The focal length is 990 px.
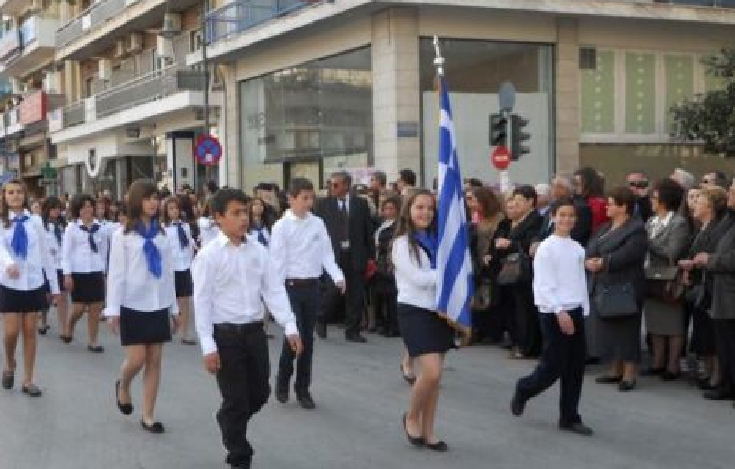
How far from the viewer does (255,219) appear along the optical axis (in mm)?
12616

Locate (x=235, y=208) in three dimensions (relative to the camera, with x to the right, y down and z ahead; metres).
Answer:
(-0.83, -0.16, 6.23)

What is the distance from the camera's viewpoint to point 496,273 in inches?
440

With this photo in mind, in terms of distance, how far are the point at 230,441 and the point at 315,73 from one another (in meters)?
18.1

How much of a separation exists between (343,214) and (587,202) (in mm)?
3484

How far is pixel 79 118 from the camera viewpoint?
132ft

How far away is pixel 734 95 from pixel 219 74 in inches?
552

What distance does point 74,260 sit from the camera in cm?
1257

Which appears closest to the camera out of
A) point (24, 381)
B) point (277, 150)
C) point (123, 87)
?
point (24, 381)

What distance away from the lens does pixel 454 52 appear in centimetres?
2092

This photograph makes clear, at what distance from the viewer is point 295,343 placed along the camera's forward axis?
251 inches

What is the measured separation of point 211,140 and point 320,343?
11.0 meters

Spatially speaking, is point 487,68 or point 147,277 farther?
point 487,68

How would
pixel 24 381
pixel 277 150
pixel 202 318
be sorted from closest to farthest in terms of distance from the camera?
pixel 202 318 < pixel 24 381 < pixel 277 150

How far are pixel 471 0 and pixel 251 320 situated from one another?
14.8 meters

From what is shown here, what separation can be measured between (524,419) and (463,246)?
174 cm

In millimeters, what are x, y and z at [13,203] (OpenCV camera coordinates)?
(-3343, -290, 9382)

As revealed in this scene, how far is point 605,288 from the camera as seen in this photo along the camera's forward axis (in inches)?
352

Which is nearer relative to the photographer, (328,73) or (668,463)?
(668,463)

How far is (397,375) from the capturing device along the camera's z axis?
9.84m

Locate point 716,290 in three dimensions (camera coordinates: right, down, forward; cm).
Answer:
(290, 46, 822)

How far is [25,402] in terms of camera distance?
8856mm

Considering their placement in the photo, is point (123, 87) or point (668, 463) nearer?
point (668, 463)
